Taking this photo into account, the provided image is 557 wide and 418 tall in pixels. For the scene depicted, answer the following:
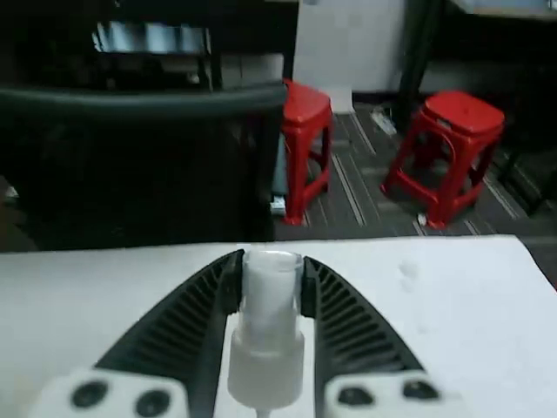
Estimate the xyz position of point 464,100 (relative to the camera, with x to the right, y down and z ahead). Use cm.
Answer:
(65.7, -39.9, 144.6)

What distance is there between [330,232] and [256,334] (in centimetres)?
138.9

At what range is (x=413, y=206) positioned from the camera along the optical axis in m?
1.644

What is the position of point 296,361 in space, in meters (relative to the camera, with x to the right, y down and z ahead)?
(0.004, 0.054, 0.139)

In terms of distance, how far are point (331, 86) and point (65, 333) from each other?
1955 millimetres

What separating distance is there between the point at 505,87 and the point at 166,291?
2.121 m

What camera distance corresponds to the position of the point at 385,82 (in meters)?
2.133

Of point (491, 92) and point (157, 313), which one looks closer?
point (157, 313)

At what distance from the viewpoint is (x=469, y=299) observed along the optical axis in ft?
1.592

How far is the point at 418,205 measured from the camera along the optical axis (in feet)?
5.427

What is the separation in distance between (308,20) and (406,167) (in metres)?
0.853

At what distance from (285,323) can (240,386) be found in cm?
2.8

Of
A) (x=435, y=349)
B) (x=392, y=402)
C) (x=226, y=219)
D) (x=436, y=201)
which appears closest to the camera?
(x=392, y=402)

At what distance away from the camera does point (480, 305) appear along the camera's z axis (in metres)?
0.482

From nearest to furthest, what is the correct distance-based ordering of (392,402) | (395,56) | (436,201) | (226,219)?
(392,402)
(226,219)
(436,201)
(395,56)

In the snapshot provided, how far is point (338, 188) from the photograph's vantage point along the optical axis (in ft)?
5.532

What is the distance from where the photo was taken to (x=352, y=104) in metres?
2.156

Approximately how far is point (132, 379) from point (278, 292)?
6.1cm

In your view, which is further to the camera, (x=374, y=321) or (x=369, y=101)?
(x=369, y=101)

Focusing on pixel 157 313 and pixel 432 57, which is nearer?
pixel 157 313

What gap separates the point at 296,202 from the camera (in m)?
1.457

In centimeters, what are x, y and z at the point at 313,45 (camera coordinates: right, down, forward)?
(14.4, -82.4, 198.4)

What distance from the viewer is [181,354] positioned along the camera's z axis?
90 millimetres
